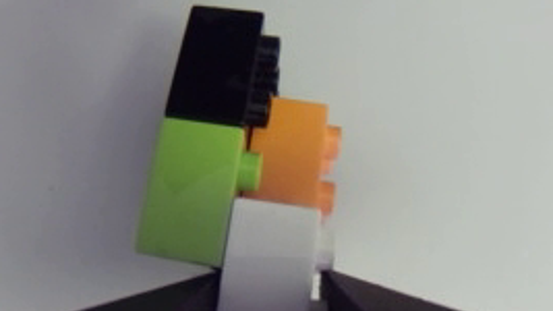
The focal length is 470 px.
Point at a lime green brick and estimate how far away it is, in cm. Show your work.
Pixel: (206, 168)
Endpoints: (188, 259), (212, 124)
Span in pixels = √((212 - 188)² + (259 - 124)²) = 137 px
Physical span ≈ 3.3 cm
Depth = focal length · physical span / span in pixels = 470 · 3.3 / 137 = 11.3 cm
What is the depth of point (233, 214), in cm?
11.2
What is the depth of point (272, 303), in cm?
10.8
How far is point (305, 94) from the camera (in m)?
0.180
